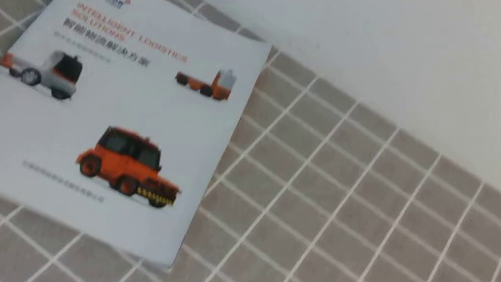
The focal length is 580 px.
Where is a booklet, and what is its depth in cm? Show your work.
Location: (97, 107)
Edge pixels: (0, 58), (218, 160)
Size in pixels = sqrt((218 - 0)^2 + (160 - 58)^2) = 241 px
Real size: about 21.1 cm
Distance from the camera = focal length * real size / size in pixels = 580 * 21.1 / 241 = 50.8 cm
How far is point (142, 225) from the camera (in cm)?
46.3
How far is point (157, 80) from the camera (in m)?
0.552
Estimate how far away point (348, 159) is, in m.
0.560
